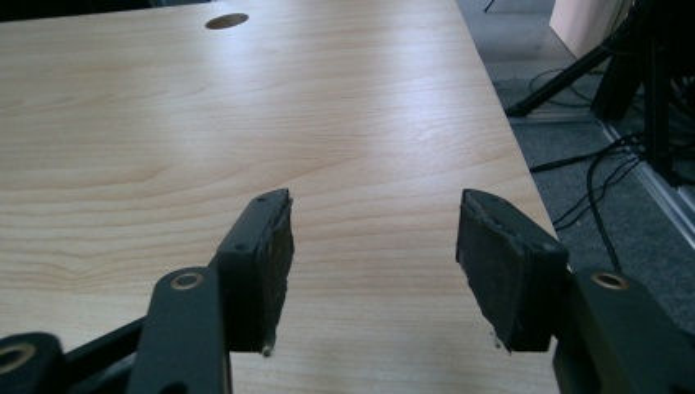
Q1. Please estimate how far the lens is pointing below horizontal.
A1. roughly 44°

